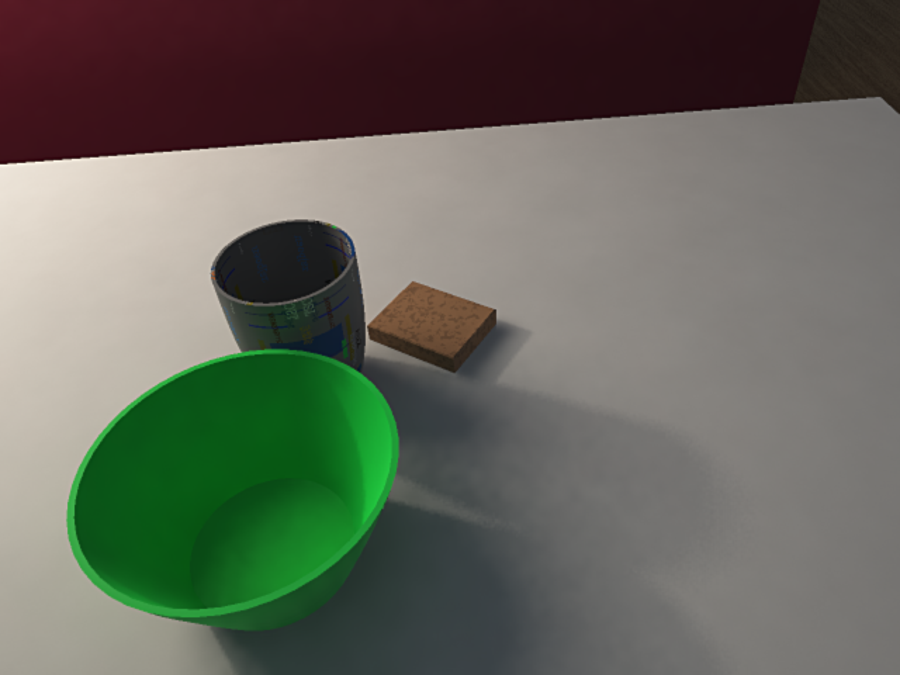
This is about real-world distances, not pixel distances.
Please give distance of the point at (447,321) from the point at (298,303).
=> 13 cm
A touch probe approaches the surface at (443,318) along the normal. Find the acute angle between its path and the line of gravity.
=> 0 deg
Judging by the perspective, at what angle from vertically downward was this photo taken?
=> 48 deg
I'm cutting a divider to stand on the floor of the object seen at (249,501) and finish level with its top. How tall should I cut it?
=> 7 cm
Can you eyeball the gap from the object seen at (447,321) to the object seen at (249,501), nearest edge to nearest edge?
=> 9 cm
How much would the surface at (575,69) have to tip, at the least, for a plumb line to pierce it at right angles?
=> 90 deg
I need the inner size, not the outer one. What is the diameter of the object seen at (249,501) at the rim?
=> 14 cm
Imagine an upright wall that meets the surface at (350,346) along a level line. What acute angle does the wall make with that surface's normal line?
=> 84 deg
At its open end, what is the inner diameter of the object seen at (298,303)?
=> 7 cm
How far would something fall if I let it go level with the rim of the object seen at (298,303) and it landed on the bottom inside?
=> 9 cm
